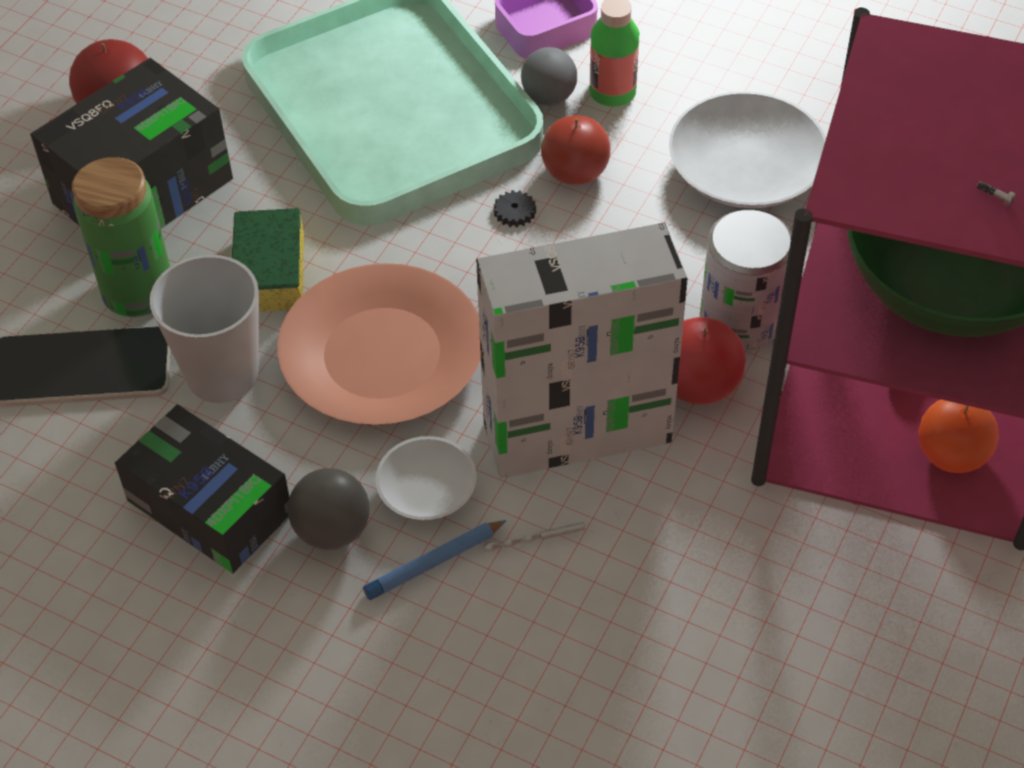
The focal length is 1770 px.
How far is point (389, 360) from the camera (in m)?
1.572
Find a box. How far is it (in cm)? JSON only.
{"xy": [204, 487], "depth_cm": 142.5}
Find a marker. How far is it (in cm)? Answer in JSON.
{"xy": [431, 559], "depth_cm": 143.5}
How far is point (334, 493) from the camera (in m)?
1.412
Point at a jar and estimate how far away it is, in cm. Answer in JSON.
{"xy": [120, 233], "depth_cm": 151.7}
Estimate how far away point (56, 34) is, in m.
1.847
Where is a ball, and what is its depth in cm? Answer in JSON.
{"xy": [328, 509], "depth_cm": 140.8}
